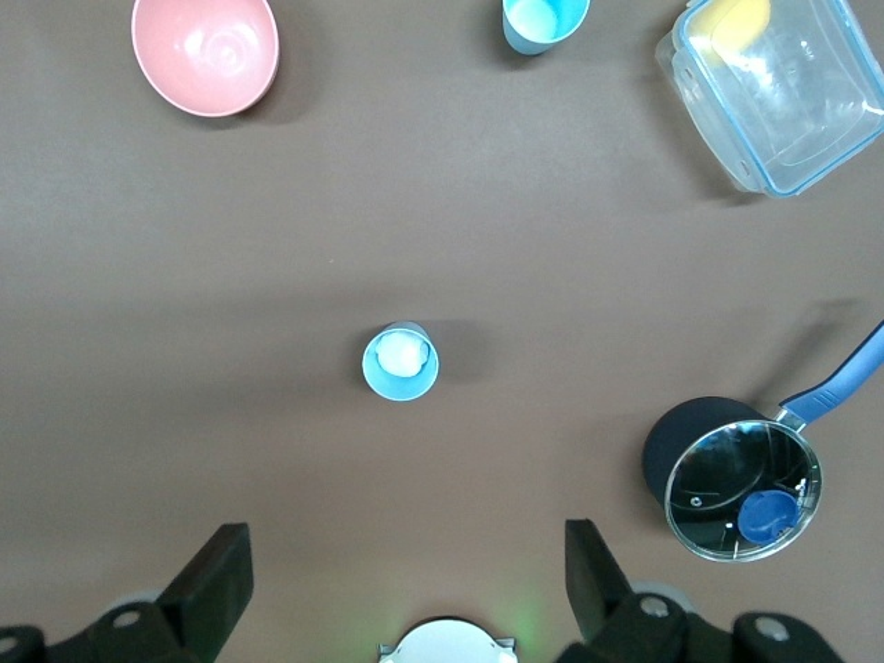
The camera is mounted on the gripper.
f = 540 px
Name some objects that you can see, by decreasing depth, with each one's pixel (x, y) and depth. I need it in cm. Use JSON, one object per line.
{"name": "dark blue saucepan", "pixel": [734, 482], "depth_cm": 62.5}
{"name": "blue cup", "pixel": [401, 363], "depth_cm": 59.8}
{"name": "white ball", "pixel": [401, 354], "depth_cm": 59.7}
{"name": "pink bowl", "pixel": [212, 58], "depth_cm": 53.0}
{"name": "clear plastic food container", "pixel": [782, 93], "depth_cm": 52.8}

